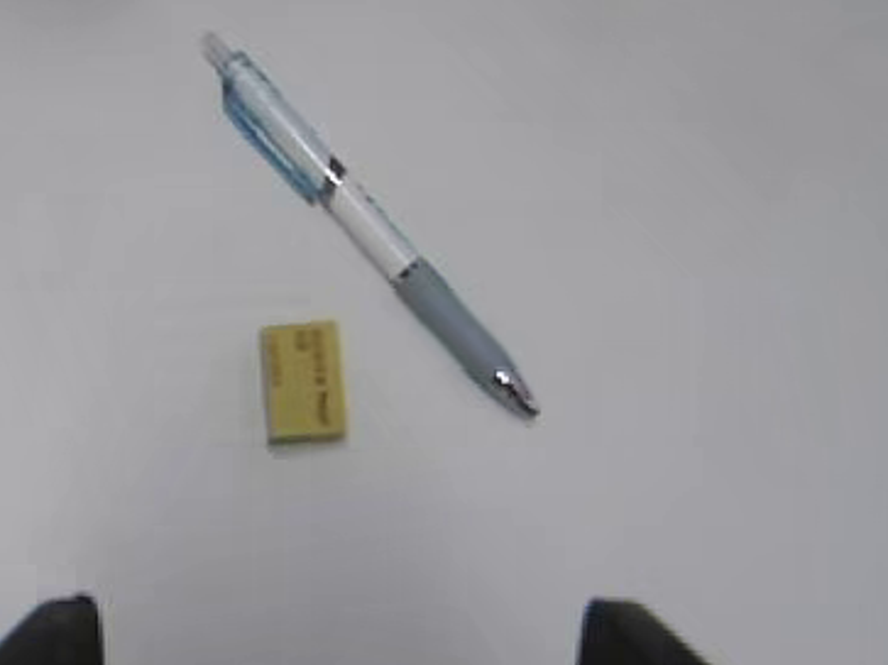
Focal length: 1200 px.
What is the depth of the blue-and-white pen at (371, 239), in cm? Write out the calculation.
Physical size ≈ 14.6 cm
Endpoints: (204, 47), (528, 420)
Size in the image = sqrt((528 - 204)^2 + (420 - 47)^2) = 494 px
Distance = focal length * physical size / size in the image = 1200 * 14.6 / 494 = 35.5 cm
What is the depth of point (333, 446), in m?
0.333
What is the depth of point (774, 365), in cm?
35.6
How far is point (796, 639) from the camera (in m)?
0.335
